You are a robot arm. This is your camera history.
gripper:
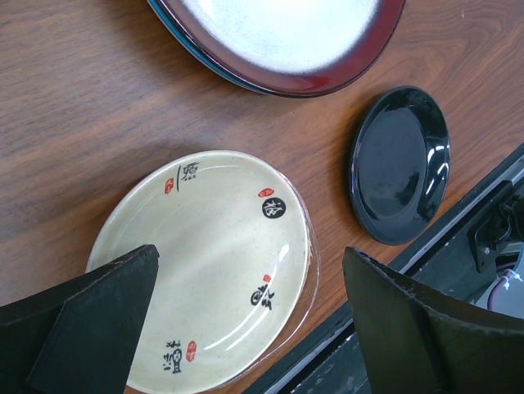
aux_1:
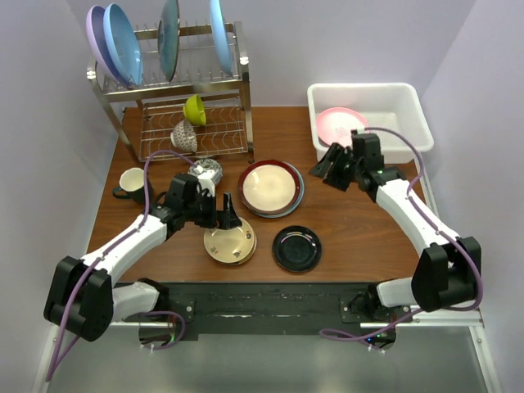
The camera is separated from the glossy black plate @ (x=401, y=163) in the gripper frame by 32.0 centimeters.
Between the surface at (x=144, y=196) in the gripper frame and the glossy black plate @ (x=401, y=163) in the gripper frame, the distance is 25.3 centimeters.
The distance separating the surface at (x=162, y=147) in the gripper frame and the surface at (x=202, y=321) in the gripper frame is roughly 11.6 centimeters.
